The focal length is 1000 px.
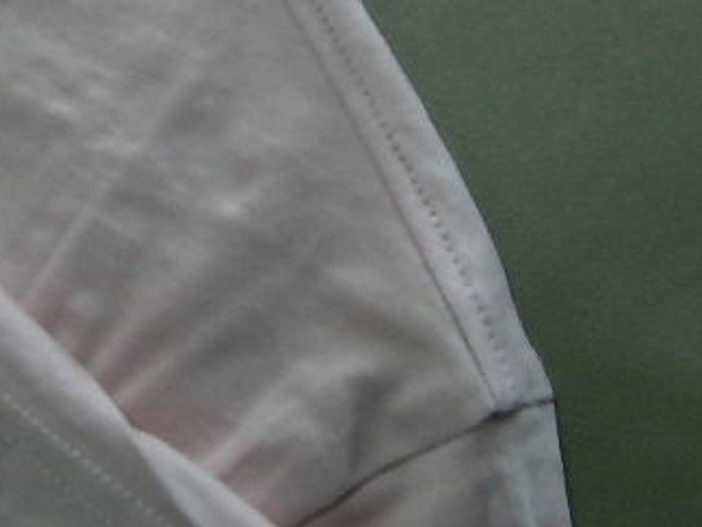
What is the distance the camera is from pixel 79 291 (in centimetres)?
17.7

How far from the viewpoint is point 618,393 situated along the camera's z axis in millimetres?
169

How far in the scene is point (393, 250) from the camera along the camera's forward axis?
0.173 metres

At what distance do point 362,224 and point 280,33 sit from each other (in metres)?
0.037

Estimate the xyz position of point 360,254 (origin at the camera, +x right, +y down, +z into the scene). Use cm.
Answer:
(0.2, -0.2, 17.3)

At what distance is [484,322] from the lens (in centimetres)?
17.0

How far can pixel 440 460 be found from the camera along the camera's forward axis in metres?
0.170

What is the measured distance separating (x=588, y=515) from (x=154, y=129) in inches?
3.83

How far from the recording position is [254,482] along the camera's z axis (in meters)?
0.172

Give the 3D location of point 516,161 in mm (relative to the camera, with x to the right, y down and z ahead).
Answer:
(28, -17, 172)

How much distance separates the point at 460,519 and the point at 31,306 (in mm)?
83

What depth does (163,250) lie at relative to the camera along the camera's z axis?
0.578ft

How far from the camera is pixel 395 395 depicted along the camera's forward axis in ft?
0.561

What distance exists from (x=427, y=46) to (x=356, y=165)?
0.080 ft

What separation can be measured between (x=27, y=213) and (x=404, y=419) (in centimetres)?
7.7

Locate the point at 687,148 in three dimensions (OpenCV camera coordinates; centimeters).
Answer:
(5.5, -1.9, 17.0)

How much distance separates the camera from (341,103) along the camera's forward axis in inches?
6.89

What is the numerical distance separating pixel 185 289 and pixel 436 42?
0.062 metres
